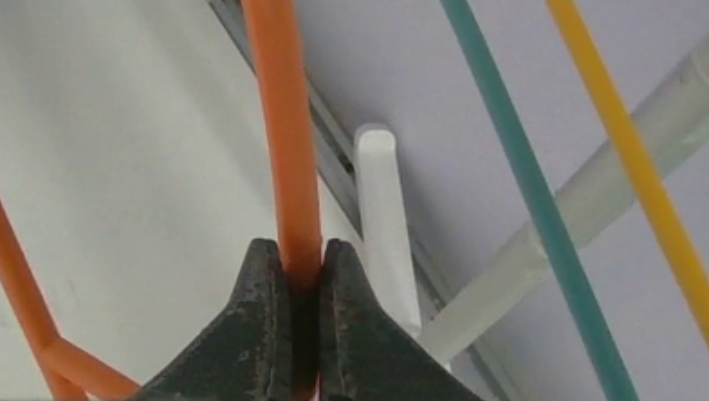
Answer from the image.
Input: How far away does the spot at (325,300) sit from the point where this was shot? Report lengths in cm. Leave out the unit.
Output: 11.4
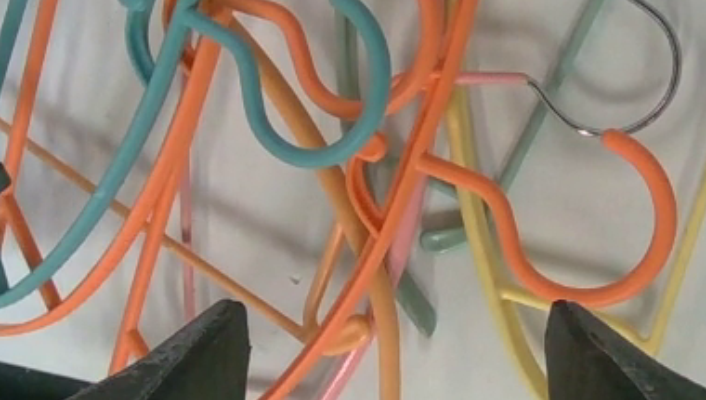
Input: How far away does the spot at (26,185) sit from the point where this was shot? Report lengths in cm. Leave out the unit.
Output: 40.9
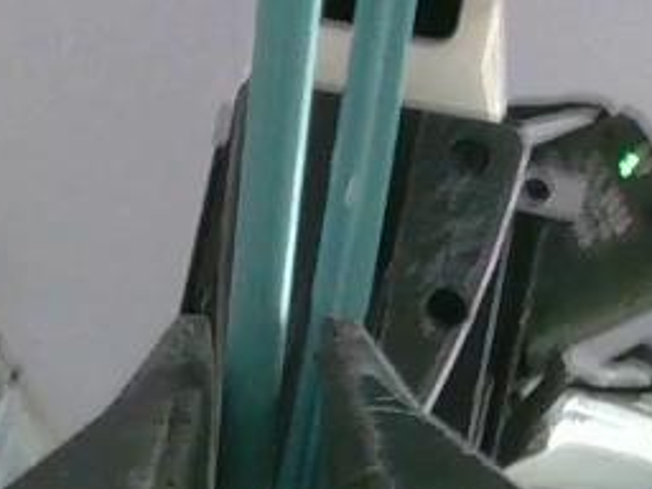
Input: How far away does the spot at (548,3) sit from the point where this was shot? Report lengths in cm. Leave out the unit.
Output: 74.5
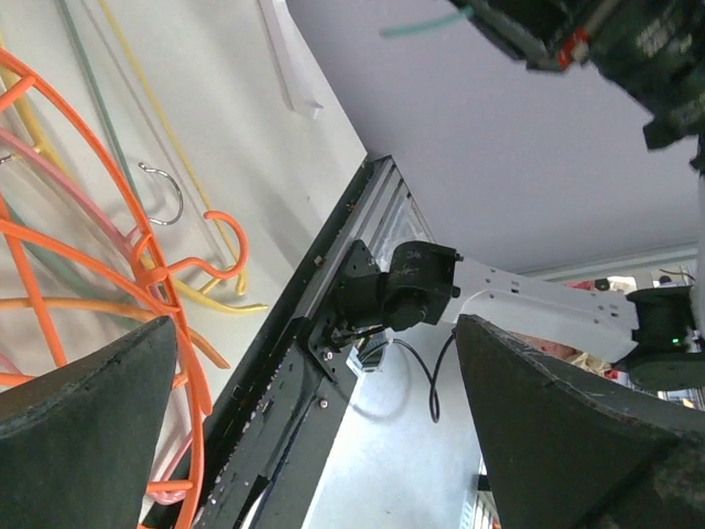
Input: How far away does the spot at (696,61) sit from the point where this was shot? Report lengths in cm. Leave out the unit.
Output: 28.2
